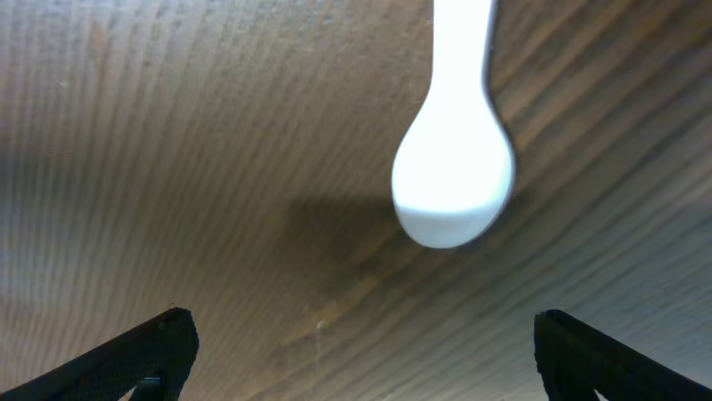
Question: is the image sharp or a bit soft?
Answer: a bit soft and blurry

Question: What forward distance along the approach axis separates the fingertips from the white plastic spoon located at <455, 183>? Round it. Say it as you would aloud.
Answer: Three centimetres.

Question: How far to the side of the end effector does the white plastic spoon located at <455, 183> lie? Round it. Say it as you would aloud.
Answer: Three centimetres right.

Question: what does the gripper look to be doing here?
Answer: probably lining up to pick up the utensil

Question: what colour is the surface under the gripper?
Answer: It's brown with a streaky wood grain.

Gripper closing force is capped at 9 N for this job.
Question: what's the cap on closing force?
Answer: 9 N

